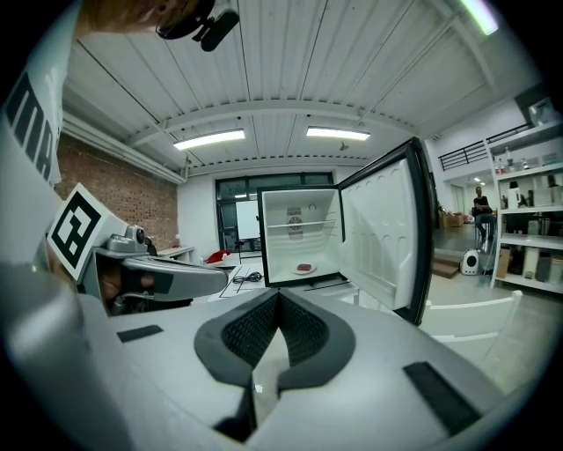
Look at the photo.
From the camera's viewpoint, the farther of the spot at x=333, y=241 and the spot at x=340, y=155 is the spot at x=340, y=155.
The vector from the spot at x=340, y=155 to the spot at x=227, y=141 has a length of 3.04 meters.
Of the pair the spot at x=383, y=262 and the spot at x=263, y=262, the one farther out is the spot at x=263, y=262.
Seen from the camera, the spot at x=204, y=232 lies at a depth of 3.35 meters.
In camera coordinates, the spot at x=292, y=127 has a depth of 2.18 meters.
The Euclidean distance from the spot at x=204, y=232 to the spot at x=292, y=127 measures 3.31 meters.
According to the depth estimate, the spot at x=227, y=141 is 2.40 meters from the camera.
